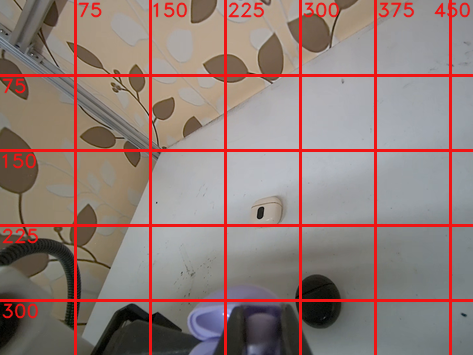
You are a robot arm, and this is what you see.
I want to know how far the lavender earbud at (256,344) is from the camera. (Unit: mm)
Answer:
Approx. 81 millimeters
